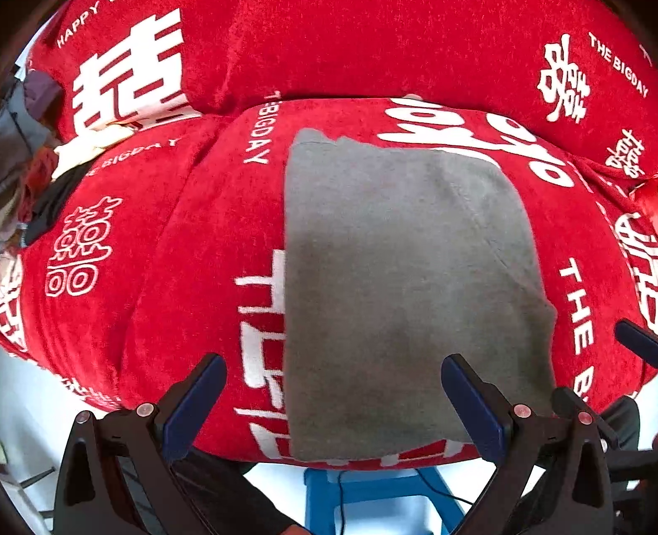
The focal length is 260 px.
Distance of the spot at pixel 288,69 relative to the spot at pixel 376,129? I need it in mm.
187 millimetres.
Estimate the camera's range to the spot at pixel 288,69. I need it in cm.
32.3 centimetres.
